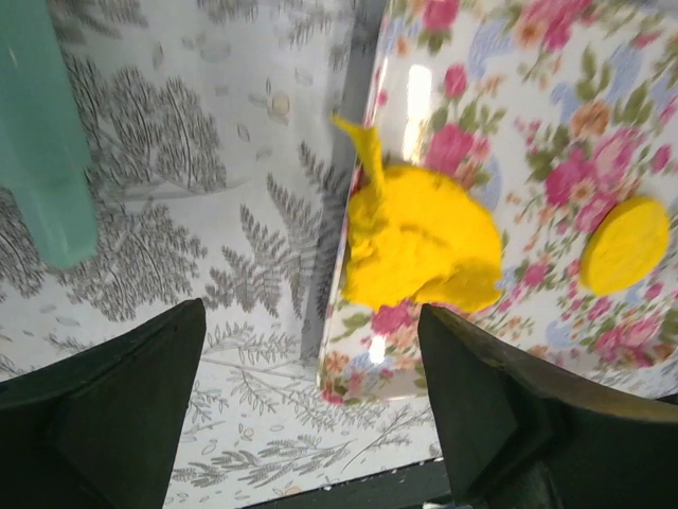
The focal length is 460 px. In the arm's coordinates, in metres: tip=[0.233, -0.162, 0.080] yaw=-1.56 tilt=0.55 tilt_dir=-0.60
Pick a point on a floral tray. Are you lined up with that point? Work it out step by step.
Floral tray: at (576, 103)
Spot straight below the gripper: (259, 239)
Gap right in the image ≈ 0.165 m
Gap up in the image ≈ 0.057 m
Image right, in the arm's axes = (cos(yaw), sin(yaw)) = (cos(-1.56), sin(-1.56)) = (0.011, -1.000)
Image up, in the arm's axes = (-sin(yaw), cos(yaw)) = (1.000, 0.011)
Move = gap right · image right + gap up · image up = 0.165 · (0.011, -1.000) + 0.057 · (1.000, 0.011) = (0.059, -0.164) m
Goal = tip + move = (0.233, -0.162) + (0.059, -0.164) = (0.292, -0.326) m
Length of the move = √(0.059² + (-0.164)²) = 0.174 m
Lined up (within 0.02 m)? 0.174 ≥ 0.02, so no
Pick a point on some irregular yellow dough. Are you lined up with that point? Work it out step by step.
Irregular yellow dough: at (626, 246)
Spot straight below the gripper: (259, 239)
Gap right in the image ≈ 0.222 m
Gap up in the image ≈ -0.026 m
Image right, in the arm's axes = (cos(yaw), sin(yaw)) = (cos(-1.56), sin(-1.56)) = (0.011, -1.000)
Image up, in the arm's axes = (-sin(yaw), cos(yaw)) = (1.000, 0.011)
Move = gap right · image right + gap up · image up = 0.222 · (0.011, -1.000) + (-0.026) · (1.000, 0.011) = (-0.024, -0.222) m
Goal = tip + move = (0.233, -0.162) + (-0.024, -0.222) = (0.209, -0.384) m
Length of the move = √((-0.024)² + (-0.222)²) = 0.223 m
Lined up (within 0.02 m)? 0.223 ≥ 0.02, so no
